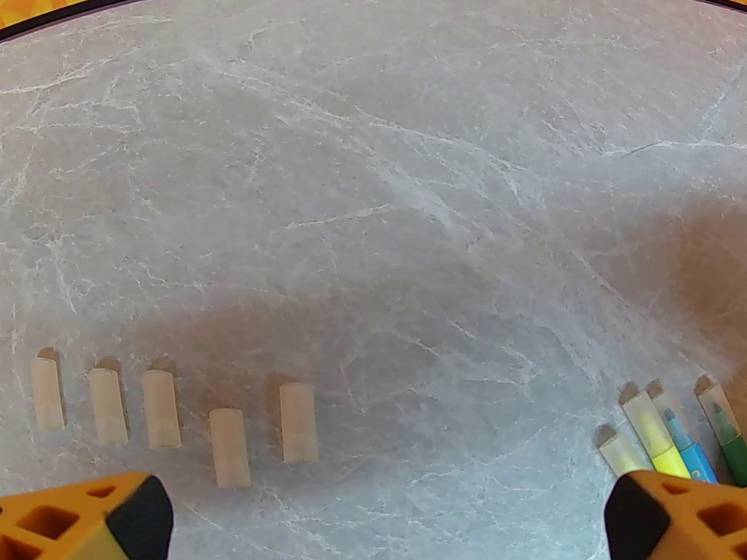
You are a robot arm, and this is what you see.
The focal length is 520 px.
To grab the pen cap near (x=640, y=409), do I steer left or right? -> right
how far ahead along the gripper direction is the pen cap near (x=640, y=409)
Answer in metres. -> 0.100
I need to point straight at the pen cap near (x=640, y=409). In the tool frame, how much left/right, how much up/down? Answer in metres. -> right by 0.147, down by 0.096
